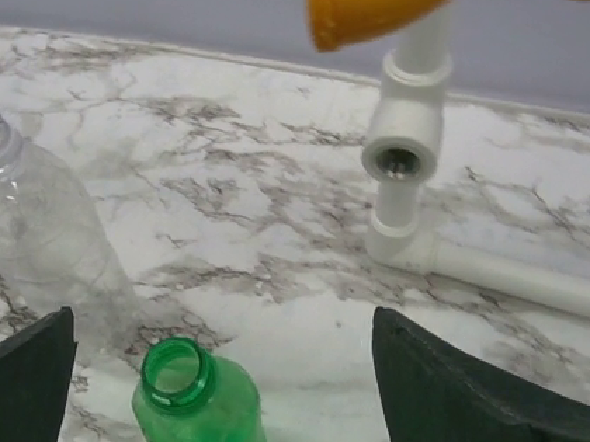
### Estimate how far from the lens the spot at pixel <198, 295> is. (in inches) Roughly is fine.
About 16 in.

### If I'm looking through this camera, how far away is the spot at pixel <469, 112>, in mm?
About 515 mm.

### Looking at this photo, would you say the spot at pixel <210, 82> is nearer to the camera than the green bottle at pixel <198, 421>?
No.

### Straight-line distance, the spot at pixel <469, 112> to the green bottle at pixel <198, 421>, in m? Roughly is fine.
About 0.40 m.

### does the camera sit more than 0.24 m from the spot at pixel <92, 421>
Yes.

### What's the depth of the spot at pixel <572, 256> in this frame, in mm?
About 422 mm.

